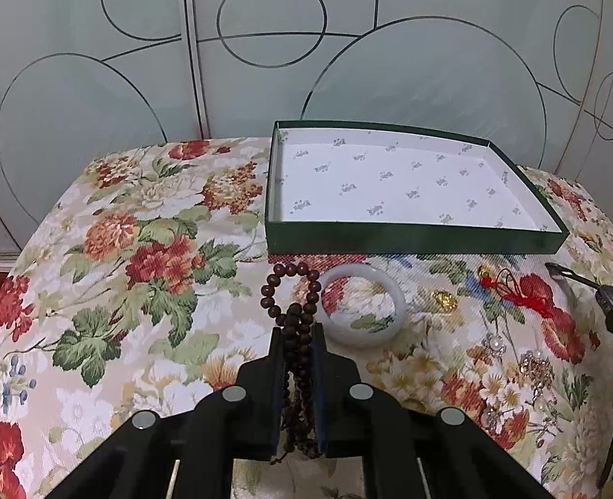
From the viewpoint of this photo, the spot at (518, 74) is 33.6cm away.
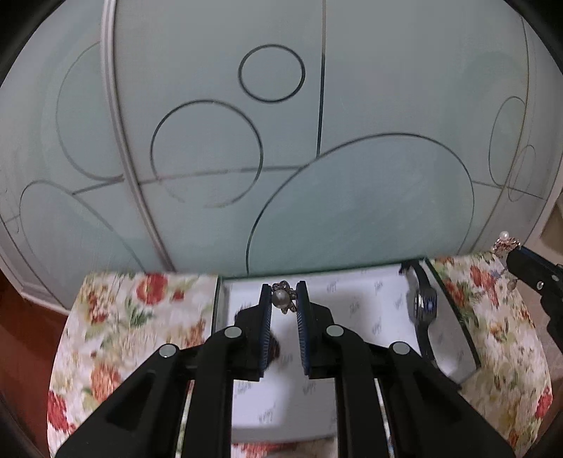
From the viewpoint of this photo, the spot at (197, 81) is 17.6cm away.
